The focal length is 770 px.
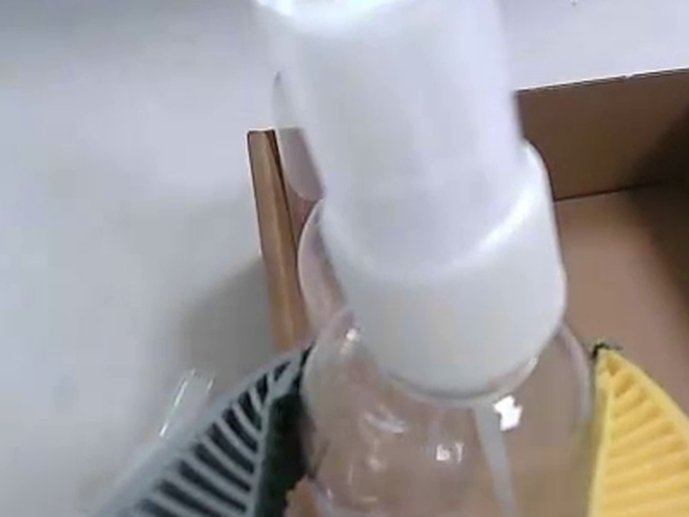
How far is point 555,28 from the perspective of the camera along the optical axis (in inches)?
15.01

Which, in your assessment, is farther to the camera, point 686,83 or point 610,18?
point 610,18

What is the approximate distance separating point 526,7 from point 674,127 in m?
0.139

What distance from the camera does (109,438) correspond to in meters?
0.254

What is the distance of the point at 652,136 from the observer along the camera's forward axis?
287 mm

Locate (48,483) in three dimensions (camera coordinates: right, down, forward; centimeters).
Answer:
(-9.0, 6.9, 24.6)

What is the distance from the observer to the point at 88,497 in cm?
24.2

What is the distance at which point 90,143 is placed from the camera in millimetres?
345

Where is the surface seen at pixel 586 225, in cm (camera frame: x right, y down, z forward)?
(9.4, -1.3, 29.3)

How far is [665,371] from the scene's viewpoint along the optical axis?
0.248 metres

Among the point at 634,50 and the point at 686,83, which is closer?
the point at 686,83

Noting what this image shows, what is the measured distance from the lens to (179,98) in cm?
36.1

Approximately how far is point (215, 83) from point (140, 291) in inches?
4.84

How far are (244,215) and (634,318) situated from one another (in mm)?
154

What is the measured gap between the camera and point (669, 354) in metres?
0.252

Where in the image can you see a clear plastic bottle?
(440,462)
